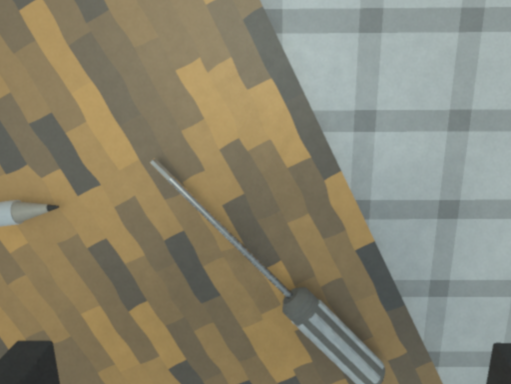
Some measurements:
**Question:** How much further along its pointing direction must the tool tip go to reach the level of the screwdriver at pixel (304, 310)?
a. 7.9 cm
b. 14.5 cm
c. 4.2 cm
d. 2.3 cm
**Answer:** a

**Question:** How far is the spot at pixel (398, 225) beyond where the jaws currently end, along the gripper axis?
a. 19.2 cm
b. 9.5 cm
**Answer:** b

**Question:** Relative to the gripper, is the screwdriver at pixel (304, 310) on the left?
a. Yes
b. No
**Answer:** b

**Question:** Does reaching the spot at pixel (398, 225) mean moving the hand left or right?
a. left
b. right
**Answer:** b

